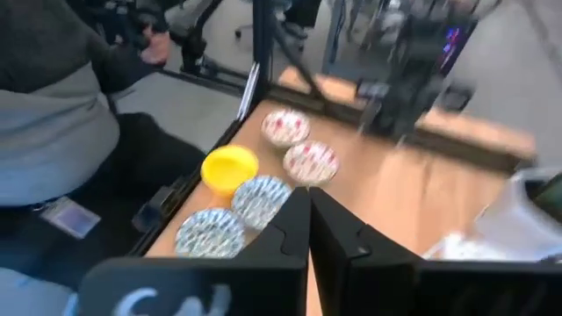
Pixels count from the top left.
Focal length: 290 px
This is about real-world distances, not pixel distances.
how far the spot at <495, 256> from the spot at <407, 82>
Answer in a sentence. The vector from the spot at <495, 256> to the spot at <407, 82> has a length of 12.9in.
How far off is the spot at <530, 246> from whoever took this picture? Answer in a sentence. The distance from the camera to the spot at <530, 246> is 20.6in.
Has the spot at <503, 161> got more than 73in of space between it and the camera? no
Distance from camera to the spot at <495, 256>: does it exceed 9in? yes
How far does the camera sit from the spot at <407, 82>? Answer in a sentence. The spot at <407, 82> sits 20.4in from the camera.
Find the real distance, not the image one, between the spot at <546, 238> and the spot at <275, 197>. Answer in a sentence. A string stretched from the spot at <546, 238> to the spot at <275, 197> would measure 19.7in.
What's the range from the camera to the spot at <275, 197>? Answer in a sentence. The distance from the camera to the spot at <275, 197> is 25.3in.
